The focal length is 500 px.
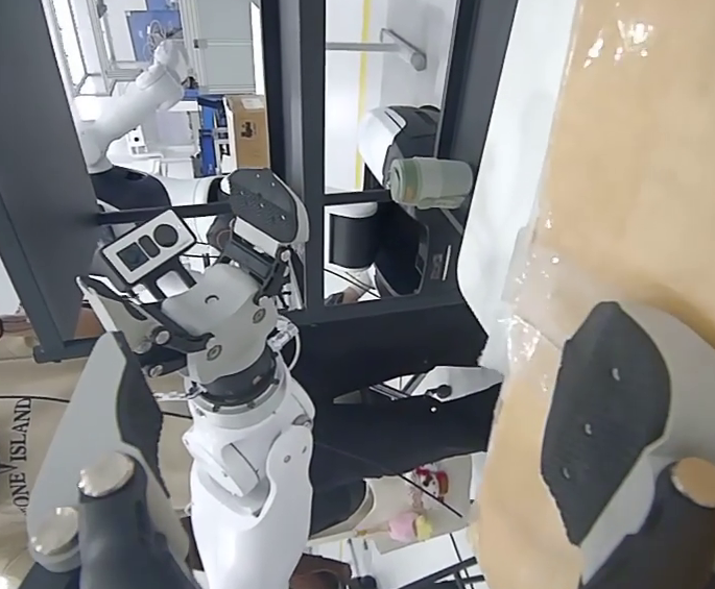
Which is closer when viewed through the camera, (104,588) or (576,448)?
(104,588)

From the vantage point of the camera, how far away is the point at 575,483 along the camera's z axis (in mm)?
89

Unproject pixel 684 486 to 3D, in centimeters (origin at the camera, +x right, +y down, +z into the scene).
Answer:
(4.5, 2.7, 6.6)

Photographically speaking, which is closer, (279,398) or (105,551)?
(105,551)

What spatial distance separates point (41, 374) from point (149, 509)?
1062 mm

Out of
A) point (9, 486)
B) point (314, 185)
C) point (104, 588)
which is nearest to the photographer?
point (104, 588)

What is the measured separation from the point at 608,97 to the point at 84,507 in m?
0.114

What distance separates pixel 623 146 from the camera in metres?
0.092

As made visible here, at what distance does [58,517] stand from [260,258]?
257 mm

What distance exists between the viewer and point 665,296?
89 mm

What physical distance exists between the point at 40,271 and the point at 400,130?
102.2 cm

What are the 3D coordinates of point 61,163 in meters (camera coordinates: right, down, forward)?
(-0.392, -0.169, 0.685)

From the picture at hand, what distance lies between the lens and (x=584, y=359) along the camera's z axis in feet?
0.306

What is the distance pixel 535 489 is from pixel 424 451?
0.949 metres

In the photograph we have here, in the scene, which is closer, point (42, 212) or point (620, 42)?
point (620, 42)

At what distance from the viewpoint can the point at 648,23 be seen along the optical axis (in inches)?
3.17

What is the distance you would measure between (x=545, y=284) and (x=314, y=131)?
18.98 inches

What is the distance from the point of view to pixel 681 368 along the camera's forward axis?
76mm

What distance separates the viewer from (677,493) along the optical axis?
6.6 centimetres

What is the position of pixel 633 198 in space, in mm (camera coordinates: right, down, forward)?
(53, -18, 93)

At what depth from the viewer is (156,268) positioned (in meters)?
0.361

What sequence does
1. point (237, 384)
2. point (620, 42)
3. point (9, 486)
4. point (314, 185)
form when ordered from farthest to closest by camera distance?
point (9, 486)
point (314, 185)
point (237, 384)
point (620, 42)

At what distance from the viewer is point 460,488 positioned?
4.224 ft
